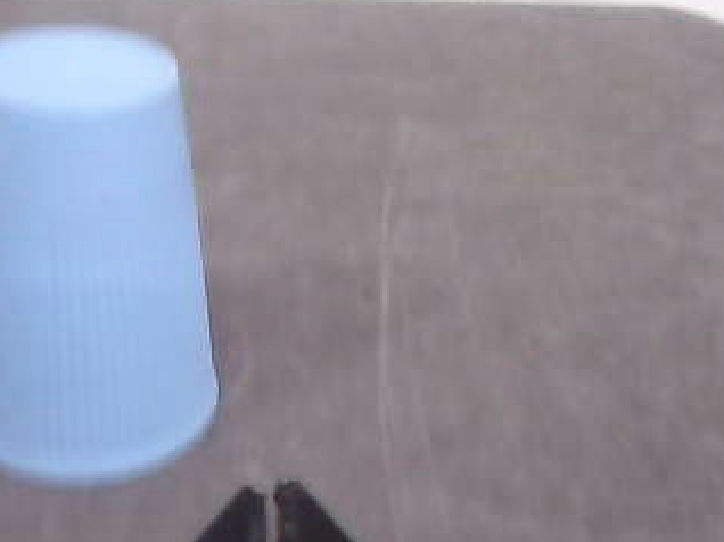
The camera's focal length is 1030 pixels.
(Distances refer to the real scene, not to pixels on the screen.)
Compute the norm of the vector from point x=308, y=149 to point x=103, y=83. Round it. Reply in plain English.
I get 10 inches.
Compute the norm of the vector from point x=720, y=183 to point x=627, y=294. Round it. Reply in plain English.
I get 5 inches.
Compute the norm of the vector from point x=647, y=429 to point x=130, y=467. Round it. Reply in plain English.
I get 7 inches.
Compared with point x=308, y=149, is point x=647, y=429 closer to the camera? (yes/no)
Yes
Compare the depth of point x=720, y=183 and point x=461, y=301; which is closer to the camera? Reply in plain English.
Should be point x=461, y=301.
If I'm looking through this camera, how far away is point x=130, y=467? Round it. Reply in plain English.
Approximately 12 inches.
the depth at point x=103, y=83? Round it. Reply in plain English.
10 inches, roughly.
